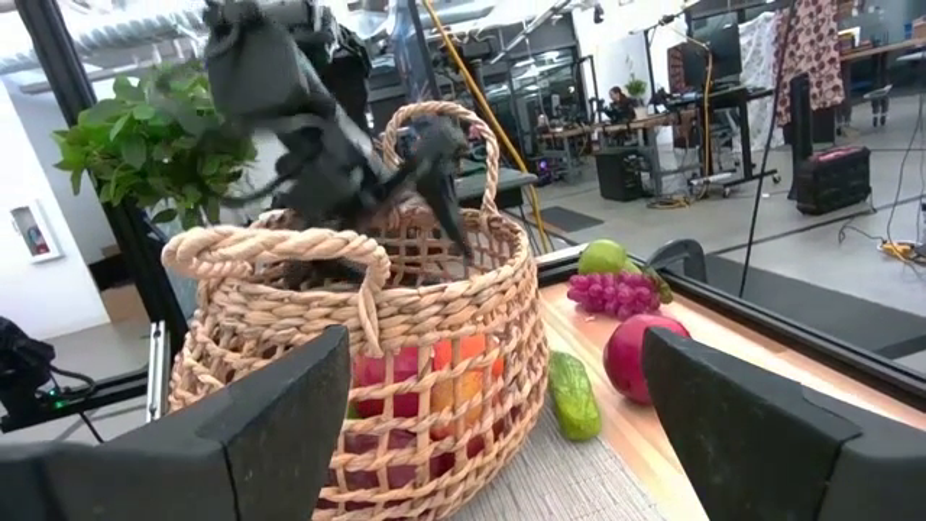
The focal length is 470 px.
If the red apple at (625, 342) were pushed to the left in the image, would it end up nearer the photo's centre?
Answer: Yes.
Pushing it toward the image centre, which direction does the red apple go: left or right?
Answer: Left.
